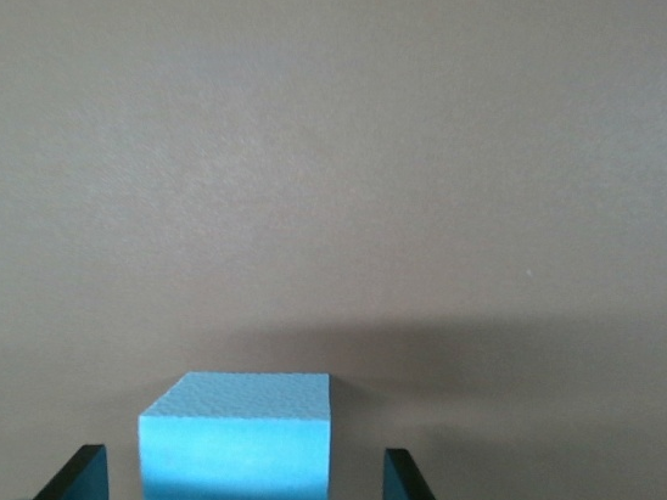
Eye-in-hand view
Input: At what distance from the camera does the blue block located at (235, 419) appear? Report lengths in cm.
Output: Roughly 13.9 cm.
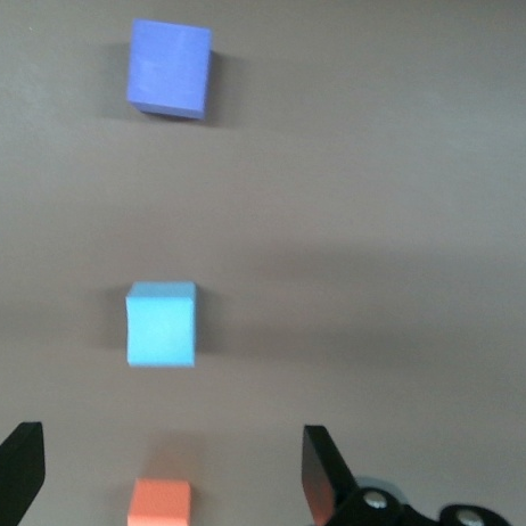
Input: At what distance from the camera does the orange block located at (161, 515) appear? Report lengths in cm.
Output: Roughly 45.0 cm.
